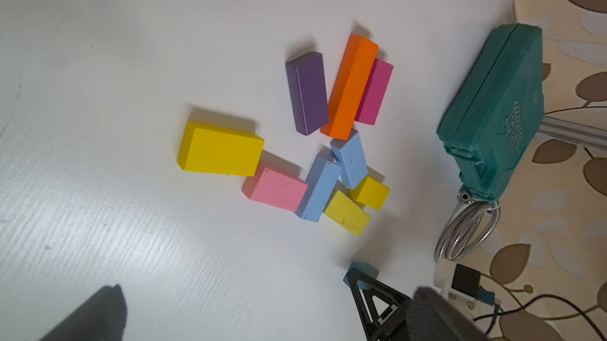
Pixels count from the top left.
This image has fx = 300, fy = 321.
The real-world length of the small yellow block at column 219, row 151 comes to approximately 6.1 cm.
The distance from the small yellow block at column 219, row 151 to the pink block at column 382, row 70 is 17.9 cm.
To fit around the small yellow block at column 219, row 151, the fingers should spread 3.1 cm.
